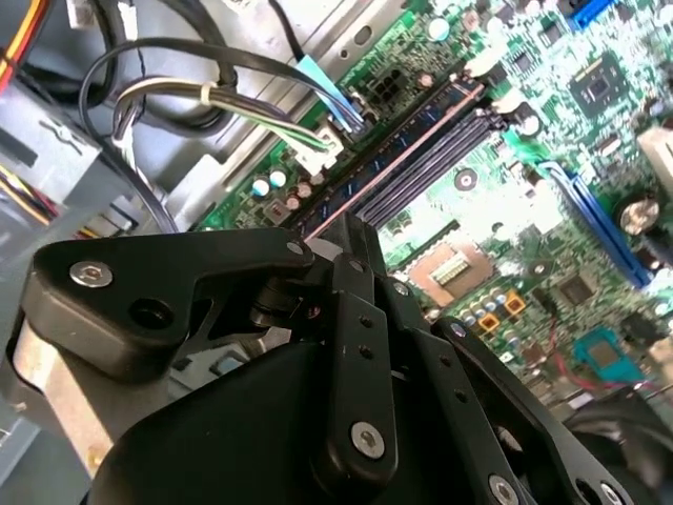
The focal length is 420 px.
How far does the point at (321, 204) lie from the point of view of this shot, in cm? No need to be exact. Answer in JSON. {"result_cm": 20}
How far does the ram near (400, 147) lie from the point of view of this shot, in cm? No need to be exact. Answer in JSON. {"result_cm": 18}
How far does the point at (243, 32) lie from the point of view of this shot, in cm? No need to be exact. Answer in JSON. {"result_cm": 19}
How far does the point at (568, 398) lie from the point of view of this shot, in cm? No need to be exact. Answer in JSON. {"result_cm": 25}
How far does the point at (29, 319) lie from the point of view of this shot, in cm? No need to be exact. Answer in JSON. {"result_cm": 7}
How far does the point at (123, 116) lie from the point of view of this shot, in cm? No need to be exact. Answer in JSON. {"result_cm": 16}
